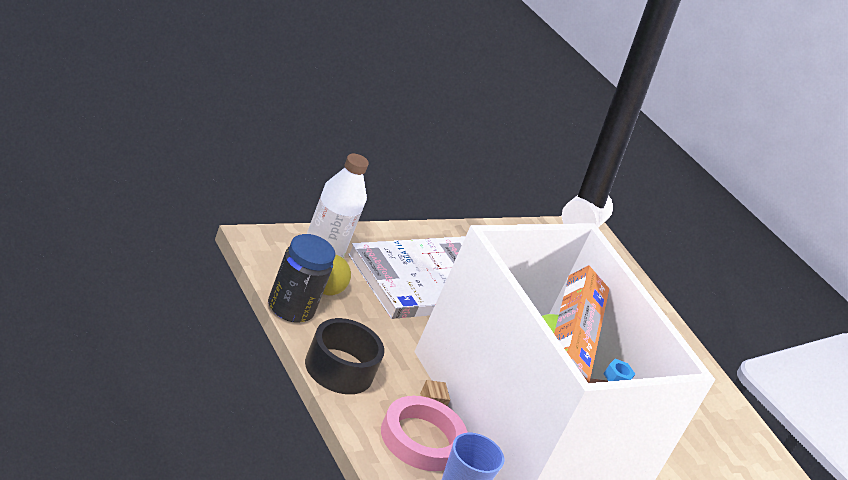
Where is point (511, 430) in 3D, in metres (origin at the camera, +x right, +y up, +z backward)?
(0.108, -0.234, -1.928)

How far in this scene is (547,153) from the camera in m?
4.595

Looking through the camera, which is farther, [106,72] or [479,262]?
[106,72]

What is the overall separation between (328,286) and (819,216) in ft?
9.005

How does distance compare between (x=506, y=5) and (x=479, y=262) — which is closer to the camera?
(x=479, y=262)

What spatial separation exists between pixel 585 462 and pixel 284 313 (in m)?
0.446

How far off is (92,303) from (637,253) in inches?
63.10

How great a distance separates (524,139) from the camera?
4614 millimetres

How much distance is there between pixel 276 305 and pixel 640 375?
48.3 cm

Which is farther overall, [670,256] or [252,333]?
[670,256]

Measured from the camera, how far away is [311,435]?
10.851ft

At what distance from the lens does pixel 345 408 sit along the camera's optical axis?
1.979 meters

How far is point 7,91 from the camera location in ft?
12.862

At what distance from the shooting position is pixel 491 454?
1.892 metres

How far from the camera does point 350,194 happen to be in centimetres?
210.9

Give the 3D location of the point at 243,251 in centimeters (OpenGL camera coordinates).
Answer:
(-24.9, -1.6, -216.4)

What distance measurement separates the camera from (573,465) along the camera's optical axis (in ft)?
6.229
